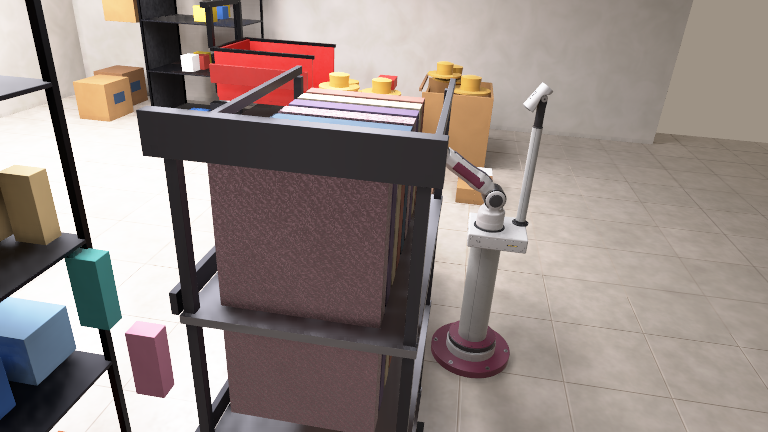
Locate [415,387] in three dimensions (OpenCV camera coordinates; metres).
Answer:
(0.109, 0.595, 1.839)

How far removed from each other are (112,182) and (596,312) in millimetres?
4650

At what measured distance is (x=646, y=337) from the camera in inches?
138.24

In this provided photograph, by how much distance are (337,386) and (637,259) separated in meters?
3.80

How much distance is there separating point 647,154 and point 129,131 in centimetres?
685.4

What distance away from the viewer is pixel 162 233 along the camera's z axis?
4447 millimetres

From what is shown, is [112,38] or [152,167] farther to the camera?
[112,38]

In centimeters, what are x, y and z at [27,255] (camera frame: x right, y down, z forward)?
(-120.8, 13.4, 179.6)

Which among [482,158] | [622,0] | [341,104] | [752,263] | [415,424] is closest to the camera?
[341,104]

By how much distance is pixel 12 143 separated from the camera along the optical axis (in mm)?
6227

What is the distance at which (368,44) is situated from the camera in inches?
300.95

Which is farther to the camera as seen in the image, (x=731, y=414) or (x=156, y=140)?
(x=731, y=414)

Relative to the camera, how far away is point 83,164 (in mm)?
5749

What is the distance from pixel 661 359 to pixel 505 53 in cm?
515.6

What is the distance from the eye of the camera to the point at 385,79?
5.73m

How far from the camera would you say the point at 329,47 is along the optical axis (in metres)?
6.57

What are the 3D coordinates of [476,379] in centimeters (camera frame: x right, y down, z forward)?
(53.6, 94.7, 306.9)

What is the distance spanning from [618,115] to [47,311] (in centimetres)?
735.2

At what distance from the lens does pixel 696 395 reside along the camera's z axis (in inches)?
119.91

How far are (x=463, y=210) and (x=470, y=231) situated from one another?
239.4 cm

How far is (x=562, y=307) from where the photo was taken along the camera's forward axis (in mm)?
3775

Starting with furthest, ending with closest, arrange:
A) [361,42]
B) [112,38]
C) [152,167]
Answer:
[112,38], [361,42], [152,167]

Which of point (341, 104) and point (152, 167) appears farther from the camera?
point (152, 167)
